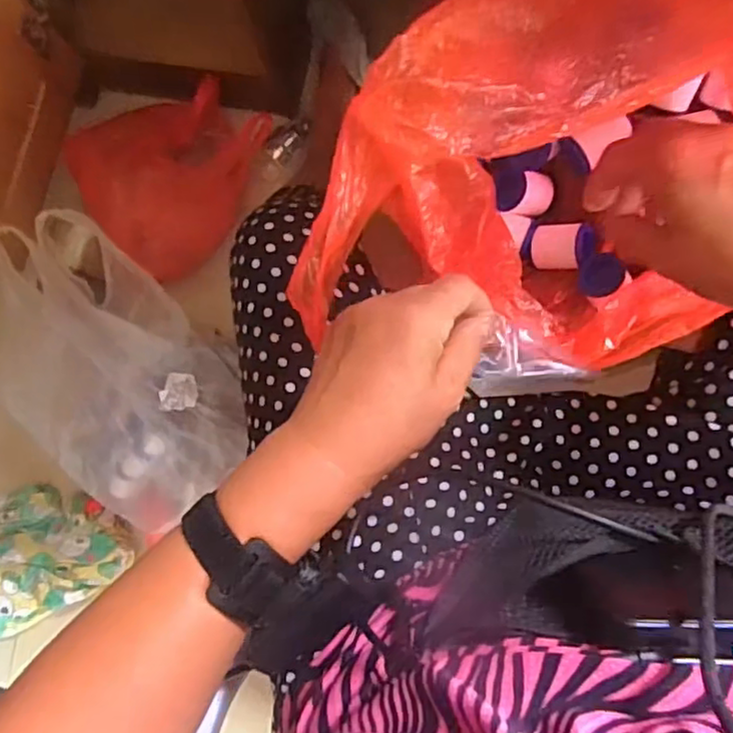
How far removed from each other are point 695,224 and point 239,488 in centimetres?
24.4

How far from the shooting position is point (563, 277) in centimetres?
46.9

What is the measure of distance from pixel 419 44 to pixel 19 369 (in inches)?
25.50

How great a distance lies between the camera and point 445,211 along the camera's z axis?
1.209ft

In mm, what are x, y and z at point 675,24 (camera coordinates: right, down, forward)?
(151, -167, 328)

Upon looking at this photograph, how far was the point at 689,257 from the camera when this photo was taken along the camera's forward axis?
313mm

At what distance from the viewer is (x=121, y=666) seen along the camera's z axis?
0.28m

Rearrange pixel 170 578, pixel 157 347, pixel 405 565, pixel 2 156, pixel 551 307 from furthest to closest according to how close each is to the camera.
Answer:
pixel 2 156 > pixel 157 347 > pixel 551 307 > pixel 405 565 > pixel 170 578

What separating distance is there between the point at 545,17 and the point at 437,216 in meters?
0.11

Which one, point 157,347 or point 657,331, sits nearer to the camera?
point 657,331

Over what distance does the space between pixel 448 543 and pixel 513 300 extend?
160 millimetres

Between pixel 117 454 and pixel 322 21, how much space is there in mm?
636

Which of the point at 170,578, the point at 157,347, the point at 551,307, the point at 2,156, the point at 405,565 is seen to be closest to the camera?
the point at 170,578

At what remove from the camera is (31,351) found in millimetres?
744

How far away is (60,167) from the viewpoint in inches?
39.38

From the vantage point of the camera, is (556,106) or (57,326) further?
(57,326)

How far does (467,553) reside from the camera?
40.7cm

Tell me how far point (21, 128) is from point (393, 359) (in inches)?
31.25

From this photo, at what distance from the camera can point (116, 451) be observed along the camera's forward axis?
78.2cm

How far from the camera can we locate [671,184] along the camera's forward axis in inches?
12.30

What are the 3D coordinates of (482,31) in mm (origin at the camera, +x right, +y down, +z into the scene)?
(56, -164, 323)

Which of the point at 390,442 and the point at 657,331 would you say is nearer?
the point at 390,442

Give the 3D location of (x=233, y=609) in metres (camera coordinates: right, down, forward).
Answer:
(-0.062, 0.113, 0.296)
